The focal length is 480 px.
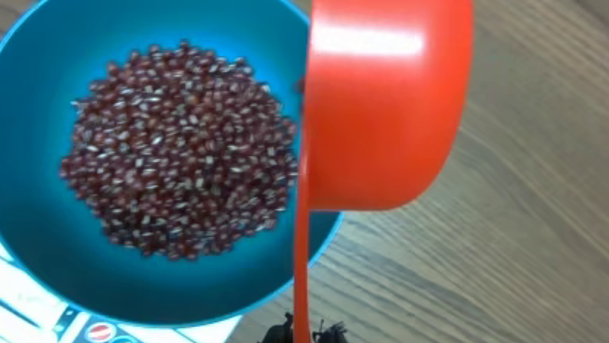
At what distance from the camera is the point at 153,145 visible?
0.254m

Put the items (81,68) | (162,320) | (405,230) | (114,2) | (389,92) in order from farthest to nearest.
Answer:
(405,230), (81,68), (114,2), (162,320), (389,92)

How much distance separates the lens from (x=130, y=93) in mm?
258

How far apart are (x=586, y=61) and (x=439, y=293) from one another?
21.8 centimetres

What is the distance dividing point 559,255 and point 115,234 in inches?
11.90

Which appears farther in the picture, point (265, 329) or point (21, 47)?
point (265, 329)

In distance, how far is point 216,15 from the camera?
25.1cm

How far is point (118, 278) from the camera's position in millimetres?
234

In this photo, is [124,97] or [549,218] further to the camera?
[549,218]

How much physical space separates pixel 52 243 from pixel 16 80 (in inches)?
2.99

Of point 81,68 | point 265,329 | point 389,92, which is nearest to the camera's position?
point 389,92

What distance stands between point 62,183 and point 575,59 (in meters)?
0.369

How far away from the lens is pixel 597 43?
37.2 centimetres

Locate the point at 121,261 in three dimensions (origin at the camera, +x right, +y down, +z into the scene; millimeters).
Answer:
(-94, 46, 246)

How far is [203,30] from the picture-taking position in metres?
0.262

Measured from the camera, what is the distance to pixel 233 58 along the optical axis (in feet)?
0.888

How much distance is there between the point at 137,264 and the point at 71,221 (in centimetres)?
3.9

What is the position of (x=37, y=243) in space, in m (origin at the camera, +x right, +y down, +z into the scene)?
(-0.118, 0.032, 0.213)

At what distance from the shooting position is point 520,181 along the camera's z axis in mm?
346

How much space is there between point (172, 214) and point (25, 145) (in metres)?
0.077

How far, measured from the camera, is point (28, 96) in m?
0.228

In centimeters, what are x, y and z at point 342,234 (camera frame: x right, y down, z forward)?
(2.5, 4.3, 32.1)

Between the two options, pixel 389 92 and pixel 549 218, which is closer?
pixel 389 92
